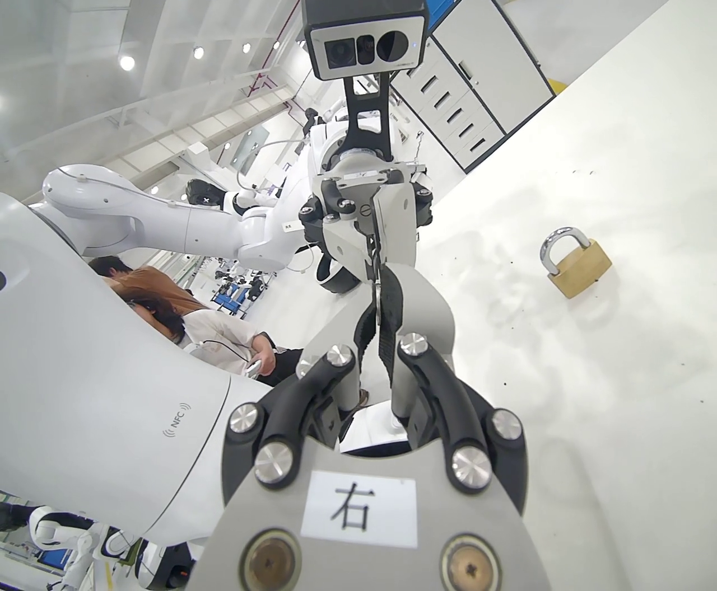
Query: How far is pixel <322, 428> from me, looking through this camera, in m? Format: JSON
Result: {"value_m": 0.078}
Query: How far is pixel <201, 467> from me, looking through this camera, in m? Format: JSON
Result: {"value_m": 0.292}
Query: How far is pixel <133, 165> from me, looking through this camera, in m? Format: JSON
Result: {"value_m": 3.842}
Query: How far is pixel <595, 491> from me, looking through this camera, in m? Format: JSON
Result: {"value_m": 0.146}
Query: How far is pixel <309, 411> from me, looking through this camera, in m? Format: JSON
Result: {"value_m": 0.073}
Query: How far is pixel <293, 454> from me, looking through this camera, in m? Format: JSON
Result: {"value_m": 0.061}
